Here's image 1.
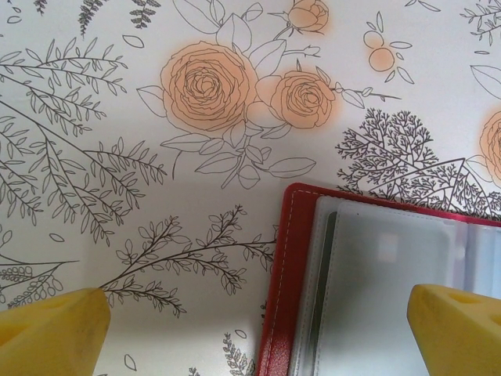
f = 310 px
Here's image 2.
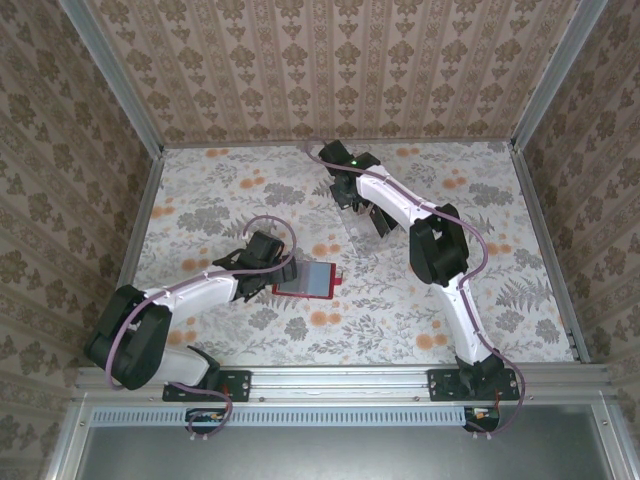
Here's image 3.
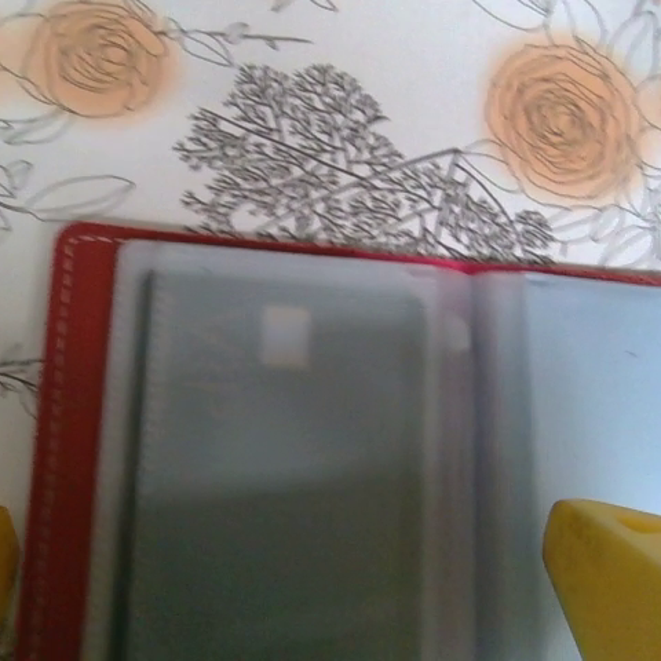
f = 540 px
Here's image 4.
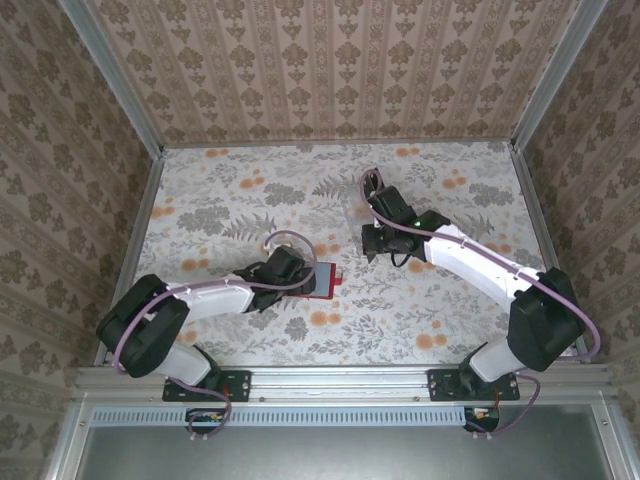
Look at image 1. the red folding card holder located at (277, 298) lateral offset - 0.3 in right
